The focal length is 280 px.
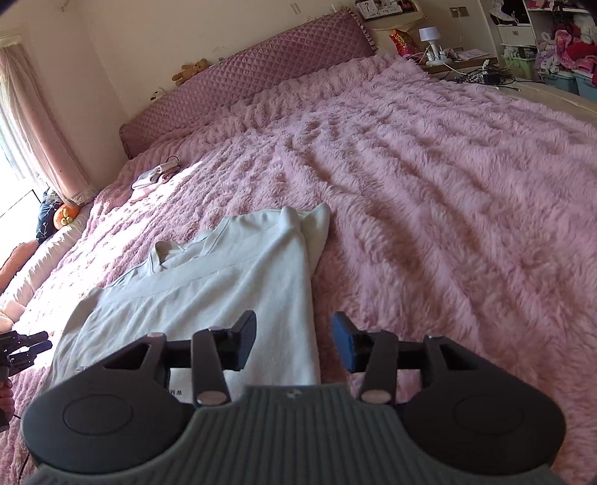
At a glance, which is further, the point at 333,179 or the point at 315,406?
the point at 333,179

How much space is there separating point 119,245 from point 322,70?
4.905 ft

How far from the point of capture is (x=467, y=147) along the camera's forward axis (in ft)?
1.00

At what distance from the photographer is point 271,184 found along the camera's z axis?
0.48 m

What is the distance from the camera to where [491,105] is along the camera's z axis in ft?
1.34

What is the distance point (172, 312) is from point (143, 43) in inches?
98.40

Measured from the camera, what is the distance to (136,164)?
1583mm

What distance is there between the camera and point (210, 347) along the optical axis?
8.2 centimetres

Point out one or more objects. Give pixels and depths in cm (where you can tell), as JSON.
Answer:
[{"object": "pink blanket", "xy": [428, 179], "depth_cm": 30.7}, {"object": "bed cover", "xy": [447, 186], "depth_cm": 27.2}, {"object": "headboard", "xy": [261, 67], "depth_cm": 155.7}, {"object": "garment", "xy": [209, 283], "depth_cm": 32.0}, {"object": "curtain", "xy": [33, 123]}]

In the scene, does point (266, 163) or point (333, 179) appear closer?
point (333, 179)

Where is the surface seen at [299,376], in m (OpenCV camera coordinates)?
(0.003, 0.085, 0.174)

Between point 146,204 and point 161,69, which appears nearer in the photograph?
point 146,204

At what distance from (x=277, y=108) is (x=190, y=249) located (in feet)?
3.90

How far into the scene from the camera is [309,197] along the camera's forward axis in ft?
1.26

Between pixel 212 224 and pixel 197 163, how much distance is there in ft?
2.85

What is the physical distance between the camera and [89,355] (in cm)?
30.4

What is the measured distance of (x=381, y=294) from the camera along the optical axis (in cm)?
19.6

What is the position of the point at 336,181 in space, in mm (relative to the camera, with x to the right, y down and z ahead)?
(62, -102, 402)
